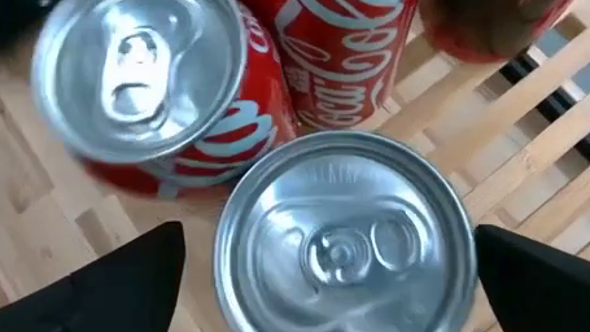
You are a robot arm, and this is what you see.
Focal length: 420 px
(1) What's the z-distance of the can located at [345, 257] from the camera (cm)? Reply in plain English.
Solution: Looks like 9.1 cm.
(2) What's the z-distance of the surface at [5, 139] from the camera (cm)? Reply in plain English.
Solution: Looks like 42.9 cm.
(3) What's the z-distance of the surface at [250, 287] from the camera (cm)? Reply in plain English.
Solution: Looks like 9.2 cm.
